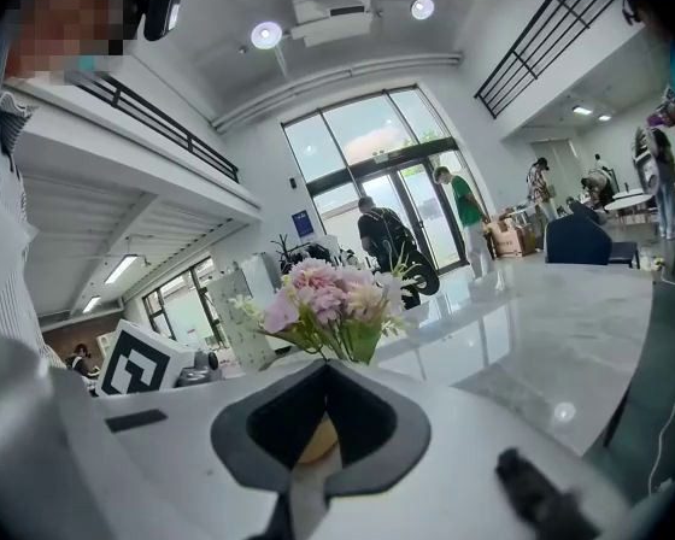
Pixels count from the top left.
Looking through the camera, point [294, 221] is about 336 cm away.
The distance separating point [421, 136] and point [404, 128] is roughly 43 cm.
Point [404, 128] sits 347 cm from the camera.
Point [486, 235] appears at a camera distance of 314 cm.
